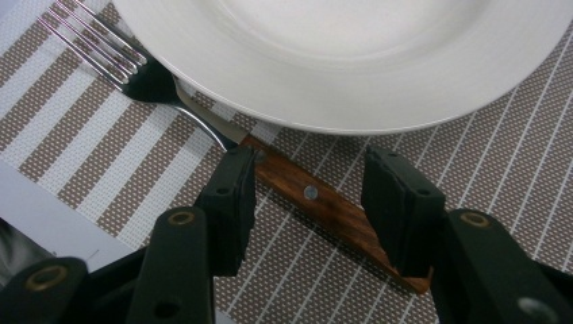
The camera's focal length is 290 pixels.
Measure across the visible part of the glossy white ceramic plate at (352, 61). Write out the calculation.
True size ≈ 14.0 cm
Edge pixels: (168, 67), (535, 67)
Size in pixels = 535 − 168 = 367 px
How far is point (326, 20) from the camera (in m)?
0.153
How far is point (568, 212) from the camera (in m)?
0.139
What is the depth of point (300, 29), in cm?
15.2
